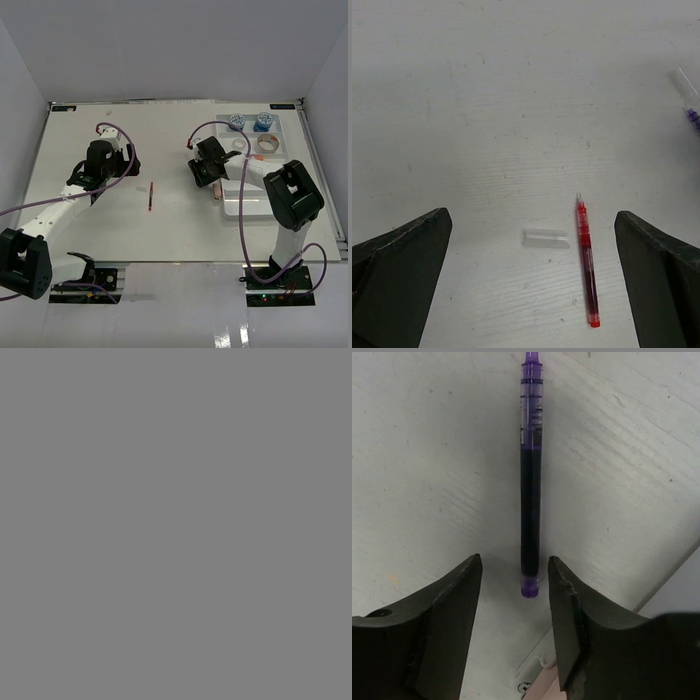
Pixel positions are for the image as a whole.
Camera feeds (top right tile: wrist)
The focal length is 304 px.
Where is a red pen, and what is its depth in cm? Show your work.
Position in the image: (587, 261)
Endpoints: (578, 195), (594, 327)
Size in the image = √((594 − 578)² + (327 − 195)²) = 133 px
Real size ≈ 12.3 cm
Depth = focal length × real size / size in the image = 304 × 12.3 / 133 = 28.1 cm
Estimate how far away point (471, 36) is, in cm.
28.7
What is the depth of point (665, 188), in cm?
31.7
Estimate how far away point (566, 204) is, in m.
0.29
